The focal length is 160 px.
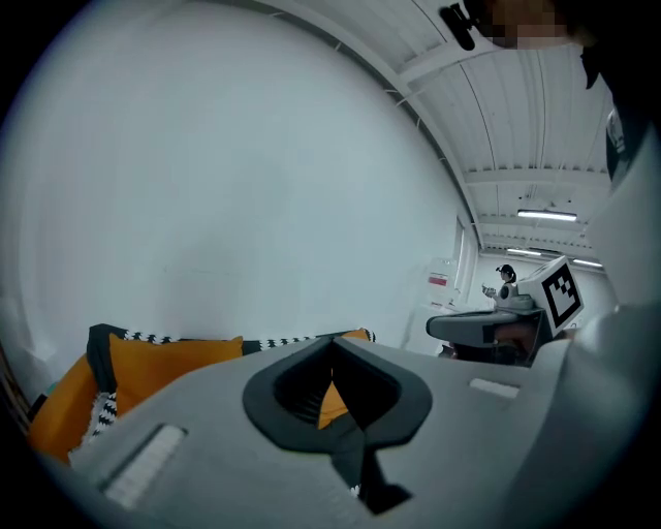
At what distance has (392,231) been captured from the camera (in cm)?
108.8

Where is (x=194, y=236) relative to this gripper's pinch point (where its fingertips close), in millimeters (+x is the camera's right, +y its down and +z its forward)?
(-452, -140, 299)

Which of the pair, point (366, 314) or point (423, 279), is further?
point (423, 279)

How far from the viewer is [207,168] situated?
39.5 centimetres

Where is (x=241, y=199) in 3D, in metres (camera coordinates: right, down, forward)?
(-0.322, -0.225, 0.492)

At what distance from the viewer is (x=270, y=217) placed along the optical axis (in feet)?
1.871

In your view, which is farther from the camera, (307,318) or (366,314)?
(366,314)

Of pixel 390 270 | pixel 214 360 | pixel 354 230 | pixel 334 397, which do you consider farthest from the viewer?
pixel 390 270

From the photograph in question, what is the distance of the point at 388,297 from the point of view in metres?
1.141

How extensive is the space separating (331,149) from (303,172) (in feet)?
0.757

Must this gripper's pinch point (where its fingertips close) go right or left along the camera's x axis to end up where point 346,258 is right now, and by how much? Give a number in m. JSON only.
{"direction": "right", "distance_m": 0.074}

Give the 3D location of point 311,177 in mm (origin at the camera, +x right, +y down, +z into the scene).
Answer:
(-91, -389, 656)

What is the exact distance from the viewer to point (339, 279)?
2.712ft

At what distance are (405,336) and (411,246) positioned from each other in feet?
2.931

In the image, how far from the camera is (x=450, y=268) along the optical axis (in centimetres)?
120.0

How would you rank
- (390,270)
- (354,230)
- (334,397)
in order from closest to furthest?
1. (334,397)
2. (354,230)
3. (390,270)

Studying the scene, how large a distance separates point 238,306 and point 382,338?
3.607ft

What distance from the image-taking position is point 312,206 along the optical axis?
679 mm

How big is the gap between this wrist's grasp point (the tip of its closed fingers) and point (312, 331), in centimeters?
71.8

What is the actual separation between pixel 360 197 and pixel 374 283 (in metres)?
0.554

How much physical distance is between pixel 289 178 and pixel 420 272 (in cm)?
142.5

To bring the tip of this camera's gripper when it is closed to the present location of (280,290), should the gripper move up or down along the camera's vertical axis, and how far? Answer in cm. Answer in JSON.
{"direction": "down", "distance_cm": 6.5}

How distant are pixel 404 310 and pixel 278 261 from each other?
1.210 m

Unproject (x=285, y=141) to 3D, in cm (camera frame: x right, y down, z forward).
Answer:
(-19.5, -52.0, 55.4)

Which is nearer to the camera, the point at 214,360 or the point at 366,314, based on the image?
the point at 214,360

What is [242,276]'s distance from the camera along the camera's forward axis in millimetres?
529

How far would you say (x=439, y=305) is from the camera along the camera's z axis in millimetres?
1222
